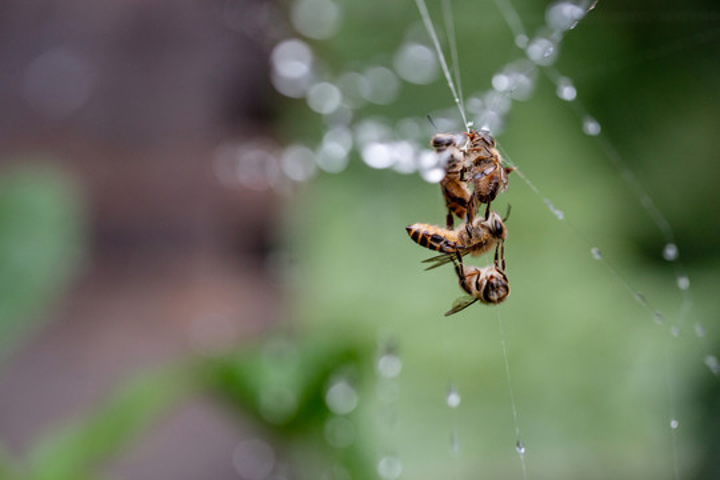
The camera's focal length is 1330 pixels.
In the real world, how wide is the bee at pixel (459, 238)? Use cm.
0.4 centimetres.
Guess the length of the bee at pixel (459, 238). Use cm.
1.2 centimetres.
